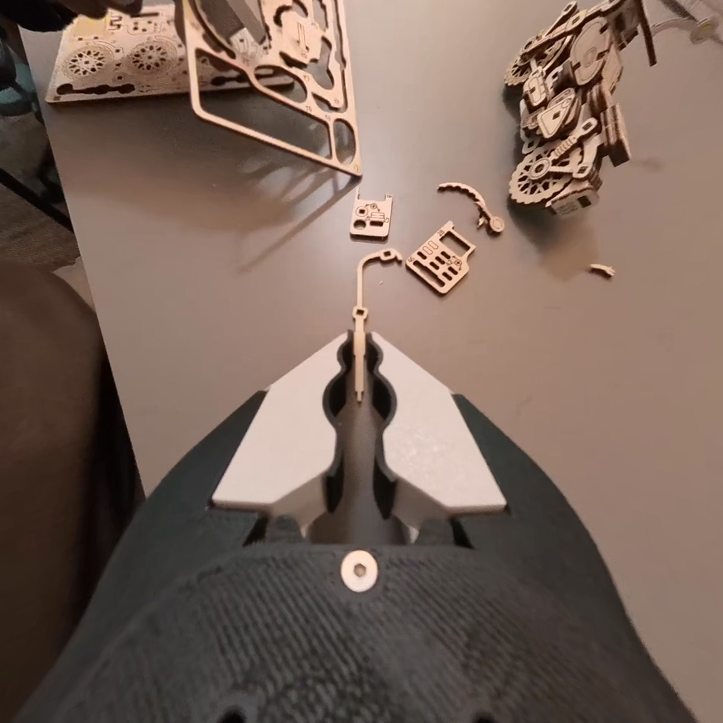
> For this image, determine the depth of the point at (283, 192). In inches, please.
Roughly 7.2in from the viewpoint.
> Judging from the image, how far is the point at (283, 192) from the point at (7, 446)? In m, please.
roughly 0.185m
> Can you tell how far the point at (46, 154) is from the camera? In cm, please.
About 108.3cm.
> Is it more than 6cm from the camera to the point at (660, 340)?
Yes.
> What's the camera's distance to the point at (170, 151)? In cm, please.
Approximately 19.2cm.
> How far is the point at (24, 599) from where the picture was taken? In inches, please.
The camera is 4.8in from the point at (24, 599).
